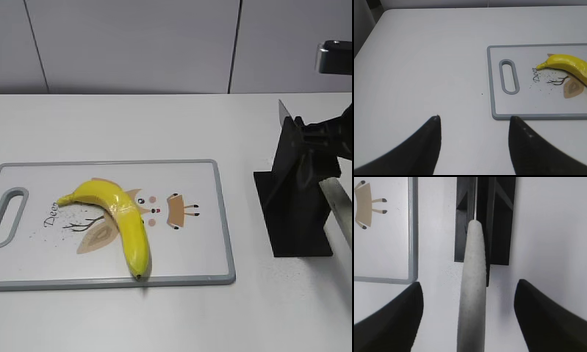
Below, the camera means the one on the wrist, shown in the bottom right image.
fingertips to the holder at (499,220) along approach axis - 141 mm
horizontal and vertical end effector correction for the holder at (499,220) - 43 mm to the right and 18 mm up
claw tip to the knife handle at (472,286) distance - 9 mm
